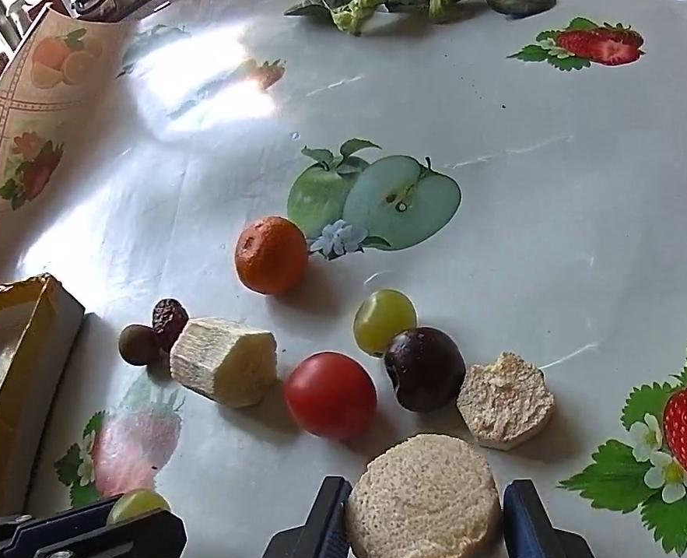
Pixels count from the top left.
Which is nearer to the camera, would you say: pixel <617, 479> or pixel <41, 294>? pixel <617, 479>
Which is nearer to the camera, would you say: pixel <71, 255> or pixel <78, 33>? pixel <71, 255>
Which is nearer to the camera, would you say: pixel <520, 15> or pixel <606, 210>? pixel <606, 210>
